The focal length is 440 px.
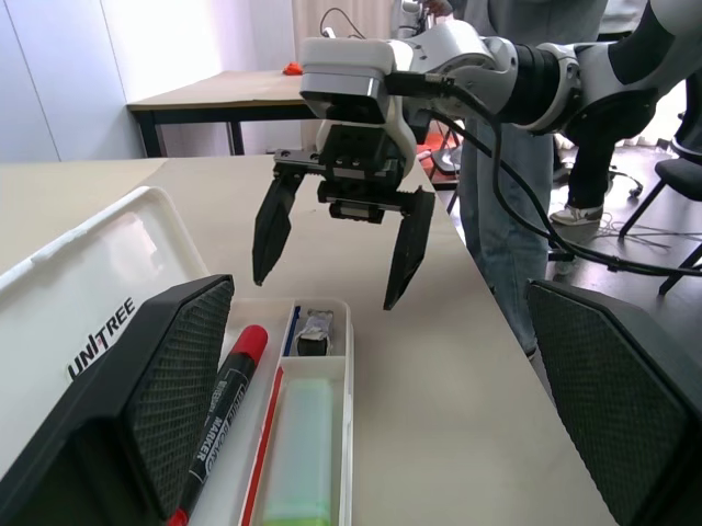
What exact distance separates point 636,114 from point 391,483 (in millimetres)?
308

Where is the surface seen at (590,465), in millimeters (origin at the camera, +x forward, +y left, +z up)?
(76, -43, -36)

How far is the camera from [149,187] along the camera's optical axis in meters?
0.245

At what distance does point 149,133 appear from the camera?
131.4 centimetres

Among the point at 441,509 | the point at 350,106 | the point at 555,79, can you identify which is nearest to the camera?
the point at 441,509

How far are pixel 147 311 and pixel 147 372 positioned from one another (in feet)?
0.052

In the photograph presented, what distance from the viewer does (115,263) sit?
0.672 ft

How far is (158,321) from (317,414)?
0.496 feet

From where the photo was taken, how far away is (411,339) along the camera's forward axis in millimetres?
264

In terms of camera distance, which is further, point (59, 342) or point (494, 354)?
point (494, 354)

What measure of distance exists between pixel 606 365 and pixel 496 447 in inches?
5.35

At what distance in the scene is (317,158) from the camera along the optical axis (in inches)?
10.43

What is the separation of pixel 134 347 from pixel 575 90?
351mm

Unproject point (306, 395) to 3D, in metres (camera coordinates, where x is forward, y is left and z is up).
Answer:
(0.219, 0.022, -0.066)

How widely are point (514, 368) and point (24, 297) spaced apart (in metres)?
0.230

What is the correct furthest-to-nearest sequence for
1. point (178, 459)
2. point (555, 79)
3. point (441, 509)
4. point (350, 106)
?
point (555, 79)
point (350, 106)
point (441, 509)
point (178, 459)

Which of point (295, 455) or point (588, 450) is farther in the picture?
point (295, 455)

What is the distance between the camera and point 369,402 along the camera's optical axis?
0.216m

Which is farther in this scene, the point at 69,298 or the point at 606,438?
the point at 69,298

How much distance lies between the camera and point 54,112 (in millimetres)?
952

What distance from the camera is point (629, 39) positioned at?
291mm

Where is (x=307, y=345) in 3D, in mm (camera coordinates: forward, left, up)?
(245, 24, -45)

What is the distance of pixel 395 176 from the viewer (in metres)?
0.257
